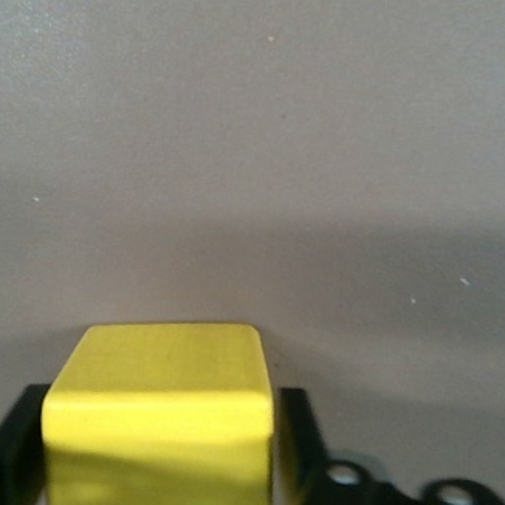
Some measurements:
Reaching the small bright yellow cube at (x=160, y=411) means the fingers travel 0 centimetres to the left, 2 centimetres up and 4 centimetres back.
